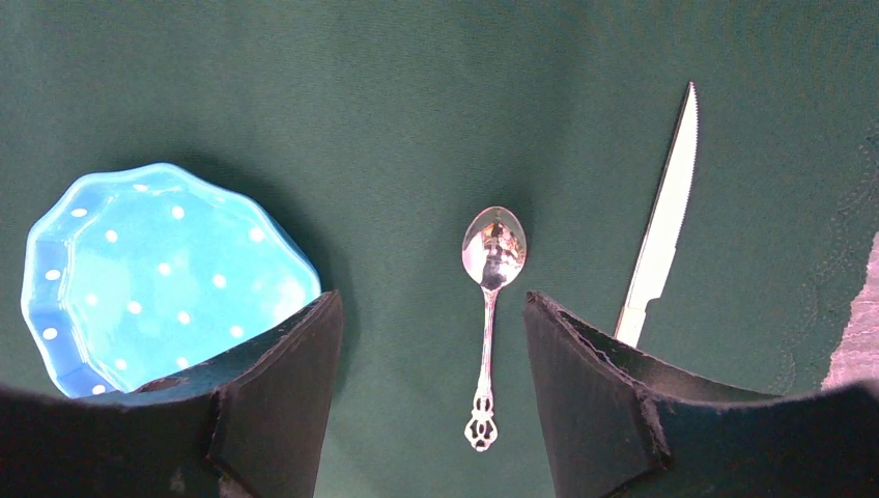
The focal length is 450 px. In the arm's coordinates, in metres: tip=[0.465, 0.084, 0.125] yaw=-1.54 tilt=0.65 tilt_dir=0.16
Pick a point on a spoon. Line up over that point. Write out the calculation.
Spoon: at (492, 248)
Going straight down, the gripper lands at: (453, 234)
Gap right in the picture ≈ 0.022 m
Gap up in the picture ≈ -0.004 m
Picture right, in the arm's axes = (cos(yaw), sin(yaw)) = (cos(-1.54), sin(-1.54)) = (0.031, -1.000)
Picture up, in the arm's axes = (-sin(yaw), cos(yaw)) = (1.000, 0.031)
Move = gap right × picture right + gap up × picture up = 0.022 × (0.031, -1.000) + (-0.004) × (1.000, 0.031) = (-0.003, -0.022) m
Goal = tip + move = (0.465, 0.084) + (-0.003, -0.022) = (0.462, 0.062) m
Length of the move = √((-0.003)² + (-0.022)²) = 0.022 m
Lined up already (within 0.02 m)? 0.022 ≥ 0.02, so no
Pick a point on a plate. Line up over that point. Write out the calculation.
Plate: at (169, 272)
Going straight down, the gripper lands at: (453, 234)
Gap right in the picture ≈ -0.174 m
Gap up in the picture ≈ -0.026 m
Picture right, in the arm's axes = (cos(yaw), sin(yaw)) = (cos(-1.54), sin(-1.54)) = (0.031, -1.000)
Picture up, in the arm's axes = (-sin(yaw), cos(yaw)) = (1.000, 0.031)
Move = gap right × picture right + gap up × picture up = -0.174 × (0.031, -1.000) + (-0.026) × (1.000, 0.031) = (-0.031, 0.173) m
Goal = tip + move = (0.465, 0.084) + (-0.031, 0.173) = (0.434, 0.257) m
Length of the move = √((-0.031)² + 0.173²) = 0.176 m
Lined up already (within 0.02 m)? 0.176 ≥ 0.02, so no
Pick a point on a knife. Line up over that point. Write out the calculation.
Knife: at (673, 196)
Going straight down, the gripper lands at: (453, 234)
Gap right in the picture ≈ 0.116 m
Gap up in the picture ≈ 0.022 m
Picture right, in the arm's axes = (cos(yaw), sin(yaw)) = (cos(-1.54), sin(-1.54)) = (0.031, -1.000)
Picture up, in the arm's axes = (-sin(yaw), cos(yaw)) = (1.000, 0.031)
Move = gap right × picture right + gap up × picture up = 0.116 × (0.031, -1.000) + 0.022 × (1.000, 0.031) = (0.026, -0.115) m
Goal = tip + move = (0.465, 0.084) + (0.026, -0.115) = (0.491, -0.031) m
Length of the move = √(0.026² + (-0.115)²) = 0.118 m
Lined up already (within 0.02 m)? 0.118 ≥ 0.02, so no
